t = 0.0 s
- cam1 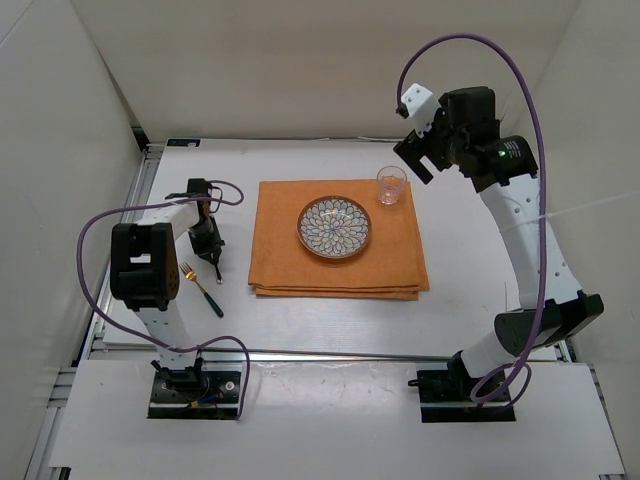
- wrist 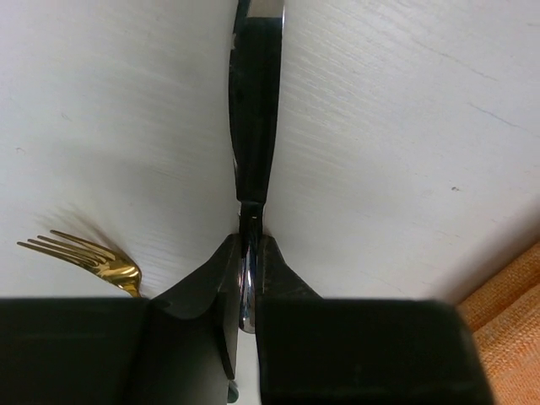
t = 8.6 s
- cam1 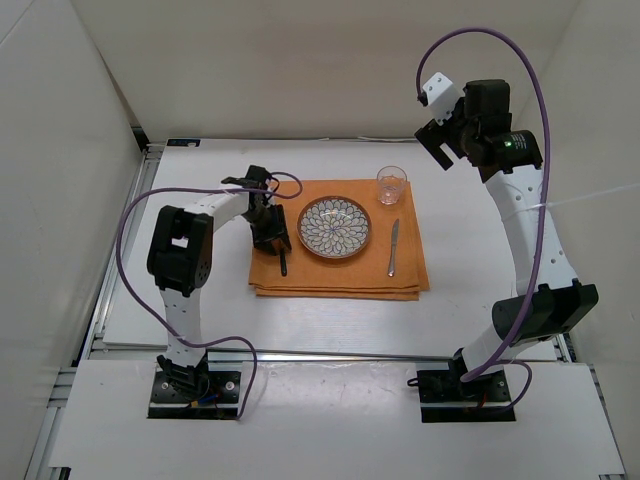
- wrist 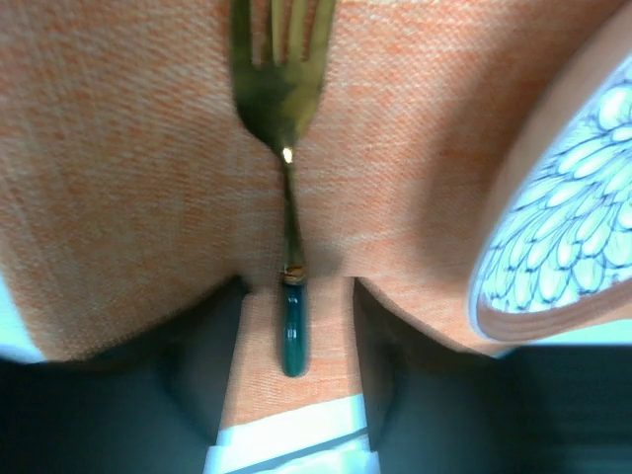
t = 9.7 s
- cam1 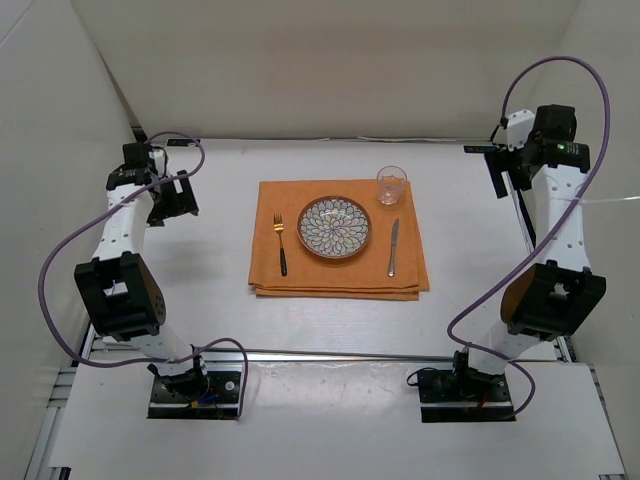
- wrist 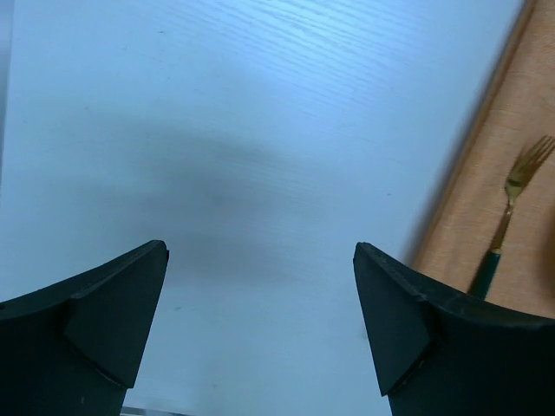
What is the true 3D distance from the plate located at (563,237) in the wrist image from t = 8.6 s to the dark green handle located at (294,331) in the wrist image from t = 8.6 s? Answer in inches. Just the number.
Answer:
5.5
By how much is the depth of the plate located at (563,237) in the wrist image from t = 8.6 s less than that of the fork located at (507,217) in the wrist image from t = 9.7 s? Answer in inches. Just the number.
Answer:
4.7
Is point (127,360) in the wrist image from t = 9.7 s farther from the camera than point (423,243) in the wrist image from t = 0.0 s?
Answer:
no
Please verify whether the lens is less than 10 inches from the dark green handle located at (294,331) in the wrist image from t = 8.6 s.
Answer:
yes
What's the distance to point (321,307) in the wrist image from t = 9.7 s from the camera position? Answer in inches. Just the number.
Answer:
13.2
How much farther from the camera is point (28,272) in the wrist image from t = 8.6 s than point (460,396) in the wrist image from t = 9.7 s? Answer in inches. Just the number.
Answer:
1.5
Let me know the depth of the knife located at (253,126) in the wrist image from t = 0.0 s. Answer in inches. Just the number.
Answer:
4.4
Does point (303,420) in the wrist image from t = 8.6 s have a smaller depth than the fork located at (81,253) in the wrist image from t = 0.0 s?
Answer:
no
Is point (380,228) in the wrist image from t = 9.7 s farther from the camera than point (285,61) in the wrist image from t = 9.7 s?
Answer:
yes
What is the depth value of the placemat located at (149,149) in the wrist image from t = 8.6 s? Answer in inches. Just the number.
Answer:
3.7
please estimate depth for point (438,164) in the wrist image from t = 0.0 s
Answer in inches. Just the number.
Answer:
4.8
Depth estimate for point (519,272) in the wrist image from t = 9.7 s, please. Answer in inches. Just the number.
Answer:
13.2
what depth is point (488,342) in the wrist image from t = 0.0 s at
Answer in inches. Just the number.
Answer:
1.2
